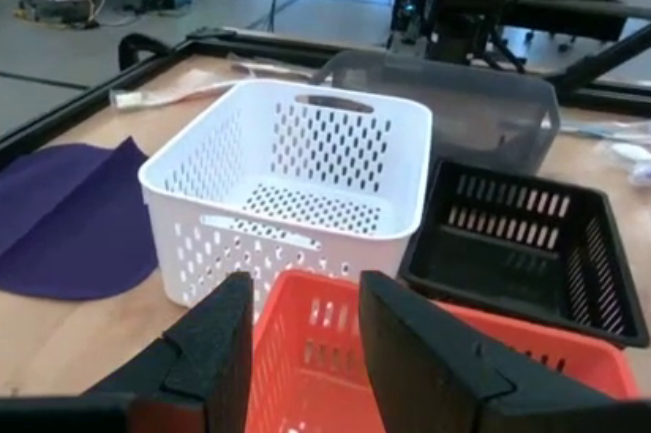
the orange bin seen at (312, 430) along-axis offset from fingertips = 0.09 m
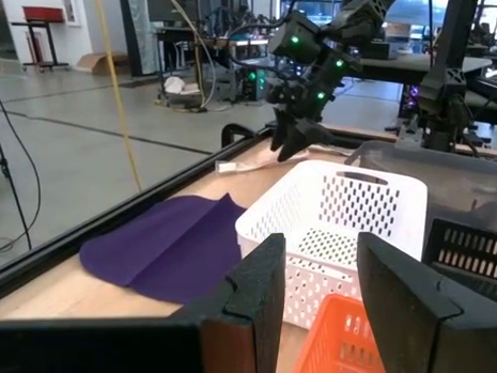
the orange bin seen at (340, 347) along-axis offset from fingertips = 0.10 m
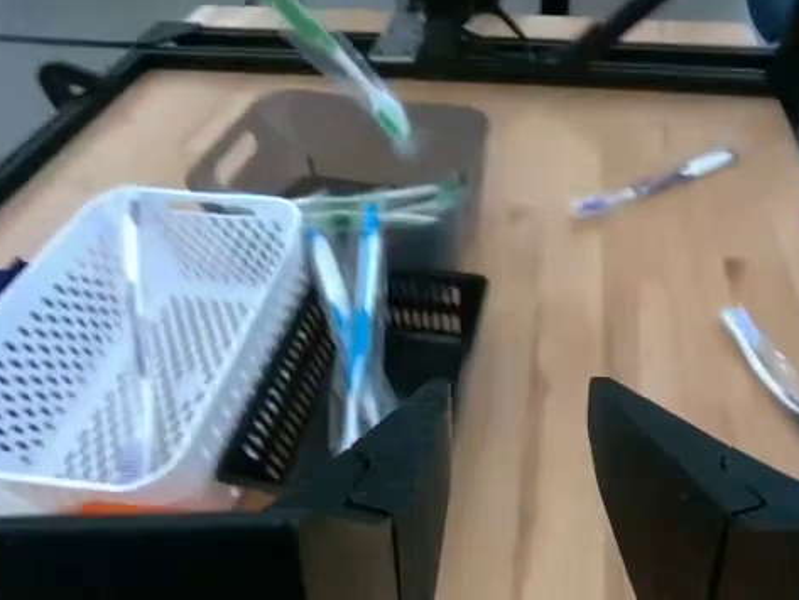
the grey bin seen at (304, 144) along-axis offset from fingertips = 0.40 m
